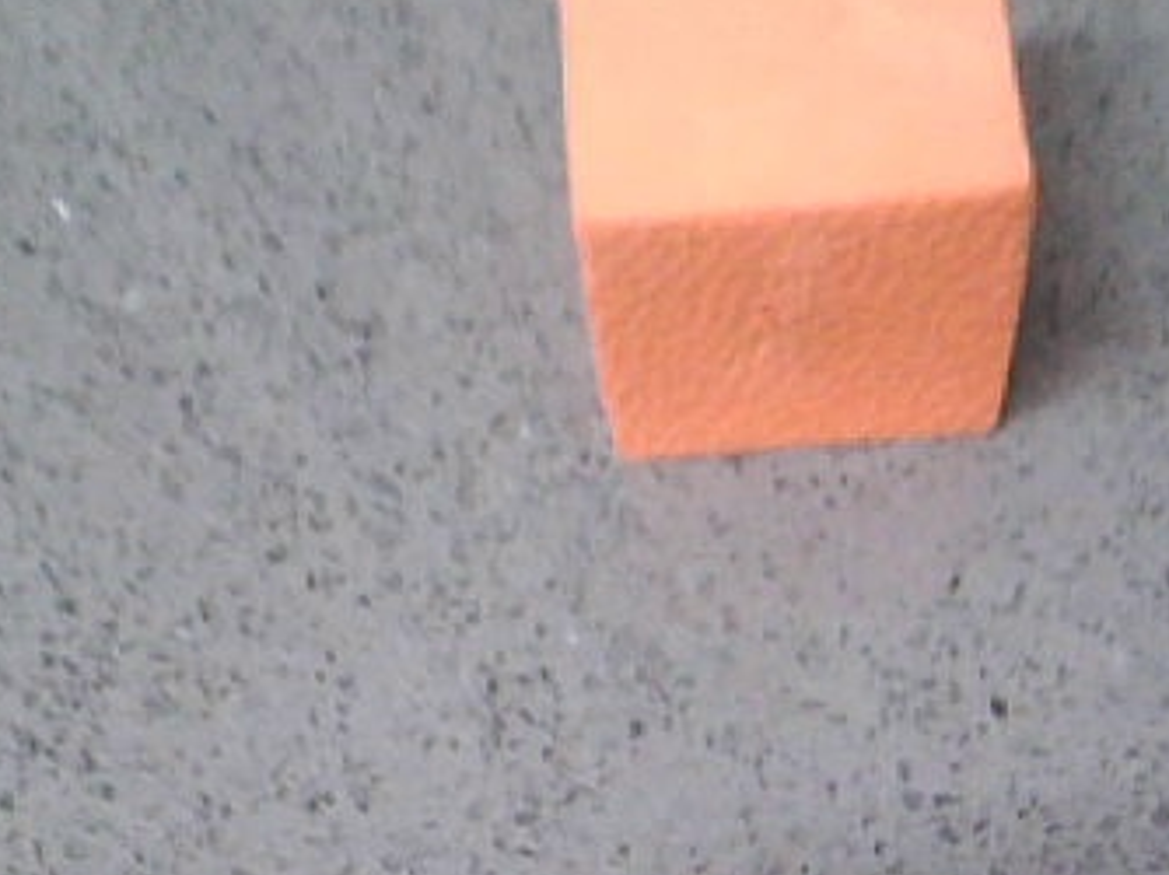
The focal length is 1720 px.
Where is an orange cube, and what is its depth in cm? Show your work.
Location: (796, 127)
Edge pixels: (572, 165), (1023, 136)
Size in the image = sqrt((1023 - 572)**2 + (165 - 136)**2) = 452 px
True size ~ 5.6 cm
Depth = focal length * true size / size in the image = 1720 * 5.6 / 452 = 21.3 cm
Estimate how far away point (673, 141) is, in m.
0.22
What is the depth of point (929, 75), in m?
0.22
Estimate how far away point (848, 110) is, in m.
0.22
